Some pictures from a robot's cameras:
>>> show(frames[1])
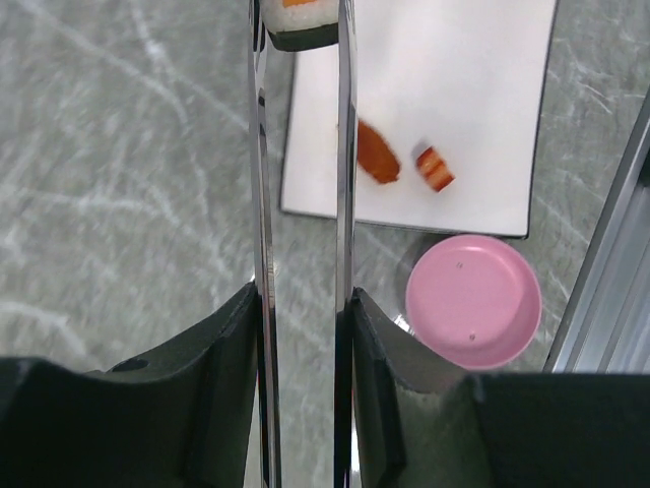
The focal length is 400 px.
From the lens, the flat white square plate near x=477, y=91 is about 34.2cm away.
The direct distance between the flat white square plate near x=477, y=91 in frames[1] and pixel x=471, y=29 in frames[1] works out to 5.3cm.
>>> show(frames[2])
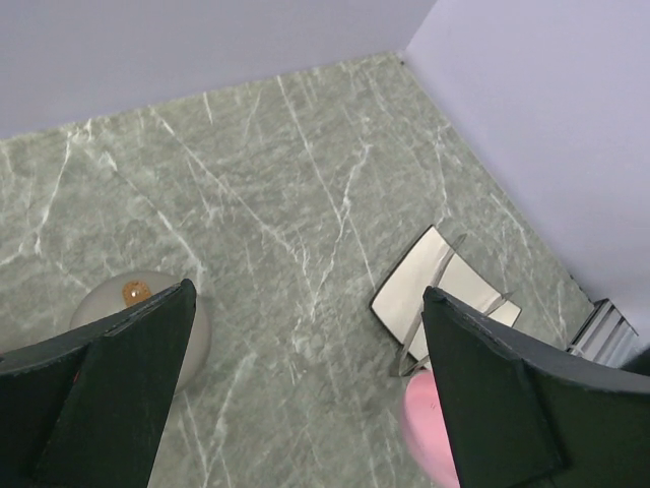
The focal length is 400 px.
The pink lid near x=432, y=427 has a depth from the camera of 53.9cm.
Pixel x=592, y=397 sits 5.6cm from the camera.
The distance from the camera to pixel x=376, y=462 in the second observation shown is 50.1cm.
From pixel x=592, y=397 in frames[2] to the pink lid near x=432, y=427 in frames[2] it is 54.4cm.
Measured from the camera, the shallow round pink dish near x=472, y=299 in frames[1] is 35.4cm away.
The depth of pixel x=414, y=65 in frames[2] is 92.2cm.
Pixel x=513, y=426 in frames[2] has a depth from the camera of 7.9cm.
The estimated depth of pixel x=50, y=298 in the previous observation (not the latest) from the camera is 36.8cm.
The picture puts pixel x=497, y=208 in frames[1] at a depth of 33.9cm.
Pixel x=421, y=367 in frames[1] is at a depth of 7.6cm.
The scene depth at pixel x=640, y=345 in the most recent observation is 80.0cm.
